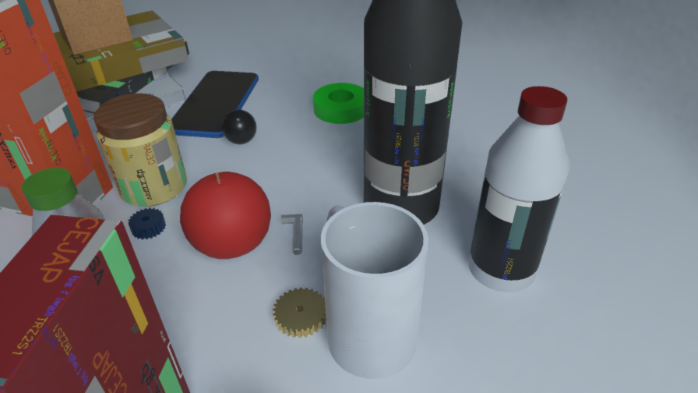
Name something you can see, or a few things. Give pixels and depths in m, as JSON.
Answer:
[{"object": "jar", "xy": [140, 149], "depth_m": 0.481}, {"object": "phone", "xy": [213, 103], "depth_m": 0.670}, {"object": "hex key", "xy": [296, 231], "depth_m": 0.487}]

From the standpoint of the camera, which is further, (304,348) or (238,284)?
(238,284)

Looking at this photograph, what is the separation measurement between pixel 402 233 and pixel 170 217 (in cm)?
26.1

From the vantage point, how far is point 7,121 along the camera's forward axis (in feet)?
1.444

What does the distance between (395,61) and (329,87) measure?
28.9cm

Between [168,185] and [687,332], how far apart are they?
0.468 m

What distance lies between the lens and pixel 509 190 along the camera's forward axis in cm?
37.6

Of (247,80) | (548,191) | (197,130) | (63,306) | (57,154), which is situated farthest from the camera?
(247,80)

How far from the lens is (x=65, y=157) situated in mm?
482

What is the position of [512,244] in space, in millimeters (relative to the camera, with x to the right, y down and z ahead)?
(125, 37, 403)

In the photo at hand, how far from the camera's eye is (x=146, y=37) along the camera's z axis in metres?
0.683

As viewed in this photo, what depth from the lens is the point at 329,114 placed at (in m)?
0.637

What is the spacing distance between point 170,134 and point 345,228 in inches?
9.17

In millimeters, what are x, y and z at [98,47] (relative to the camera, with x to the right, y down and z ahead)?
(-312, -185, 655)

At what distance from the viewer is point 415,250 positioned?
1.180 ft

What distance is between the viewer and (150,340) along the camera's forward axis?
29.7cm

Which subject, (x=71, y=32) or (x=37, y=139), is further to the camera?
(x=71, y=32)

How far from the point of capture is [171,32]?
69.3 cm
